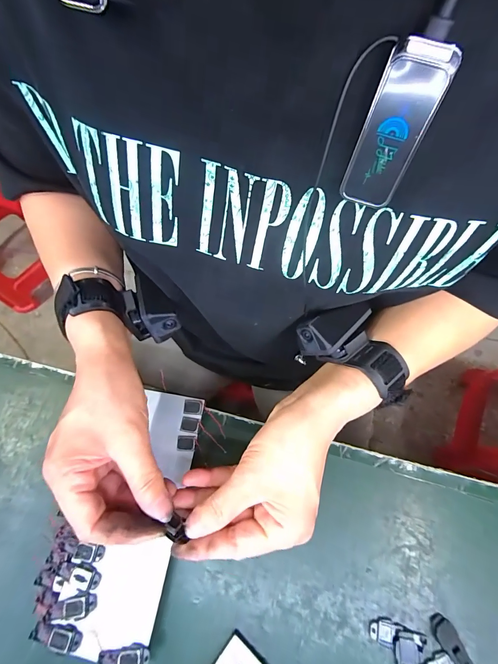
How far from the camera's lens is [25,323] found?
3.726ft

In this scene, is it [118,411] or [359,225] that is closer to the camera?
[359,225]

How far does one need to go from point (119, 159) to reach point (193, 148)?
1.78 inches

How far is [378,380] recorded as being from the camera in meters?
0.240

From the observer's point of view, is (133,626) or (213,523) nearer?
(213,523)

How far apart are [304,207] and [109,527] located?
0.228 m

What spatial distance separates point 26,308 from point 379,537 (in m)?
1.319

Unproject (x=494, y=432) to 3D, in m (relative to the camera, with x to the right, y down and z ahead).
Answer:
(0.715, 0.293, 0.931)

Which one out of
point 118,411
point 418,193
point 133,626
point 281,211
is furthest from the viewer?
point 133,626

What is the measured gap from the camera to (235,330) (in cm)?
28.2

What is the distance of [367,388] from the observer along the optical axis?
241mm

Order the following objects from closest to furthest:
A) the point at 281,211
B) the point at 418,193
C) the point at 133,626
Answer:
the point at 418,193 < the point at 281,211 < the point at 133,626

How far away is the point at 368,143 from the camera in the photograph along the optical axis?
5.93 inches

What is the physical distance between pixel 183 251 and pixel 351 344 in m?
0.150

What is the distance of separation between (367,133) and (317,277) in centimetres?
8.7

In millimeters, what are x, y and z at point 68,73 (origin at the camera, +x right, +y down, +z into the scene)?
(-93, -134, 166)

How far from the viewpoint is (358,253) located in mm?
195

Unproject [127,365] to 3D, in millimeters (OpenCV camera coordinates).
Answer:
(-88, 24, 233)

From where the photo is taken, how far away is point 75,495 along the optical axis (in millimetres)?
194

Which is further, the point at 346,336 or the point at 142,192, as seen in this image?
the point at 346,336

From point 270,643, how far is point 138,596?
0.359ft

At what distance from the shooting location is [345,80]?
0.455 feet

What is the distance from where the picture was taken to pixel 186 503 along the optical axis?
0.237 m
